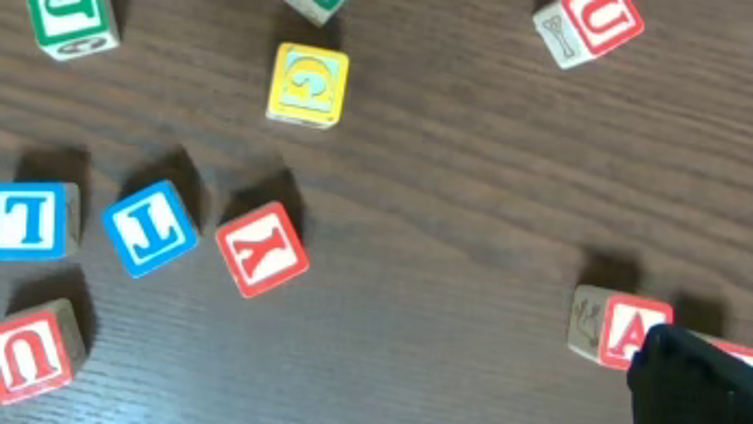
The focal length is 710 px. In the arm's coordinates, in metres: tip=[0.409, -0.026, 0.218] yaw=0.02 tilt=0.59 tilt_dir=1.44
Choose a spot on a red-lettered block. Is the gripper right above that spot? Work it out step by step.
Red-lettered block: at (262, 246)
Going straight down, the gripper lands at: (236, 260)
Gap right in the image ≈ 0.010 m
Gap up in the image ≈ 0.005 m
Image right, in the arm's axes = (cos(yaw), sin(yaw)) = (cos(0.02), sin(0.02)) = (1.000, 0.020)
Image up, in the arm's axes = (-sin(yaw), cos(yaw)) = (-0.020, 1.000)
Move = gap right · image right + gap up · image up = 0.010 · (1.000, 0.020) + 0.005 · (-0.020, 1.000) = (0.010, 0.005) m
Target = tip + move = (0.409, -0.026) + (0.010, 0.005) = (0.419, -0.021) m
Length of the move = √(0.010² + 0.005²) = 0.011 m
Lined up (within 0.02 m)? 0.011 < 0.02, so yes
